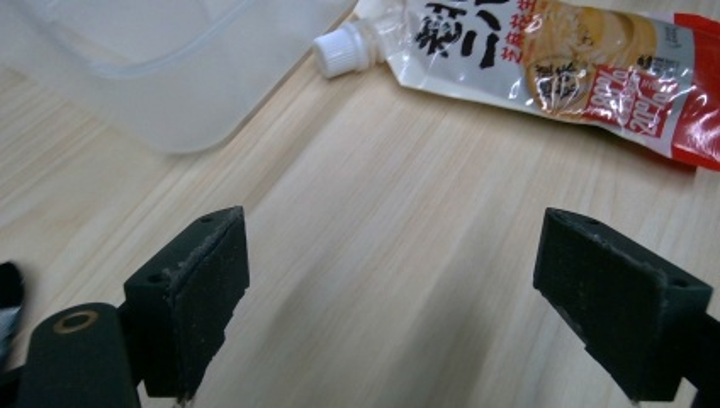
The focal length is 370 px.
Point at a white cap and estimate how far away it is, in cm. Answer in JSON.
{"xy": [340, 50], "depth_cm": 15.5}
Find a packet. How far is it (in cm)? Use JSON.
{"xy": [610, 70], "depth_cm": 14.5}
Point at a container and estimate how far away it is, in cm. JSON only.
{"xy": [174, 65], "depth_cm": 12.7}
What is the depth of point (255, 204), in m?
0.14
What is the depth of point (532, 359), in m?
0.11
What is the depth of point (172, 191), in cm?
13.9
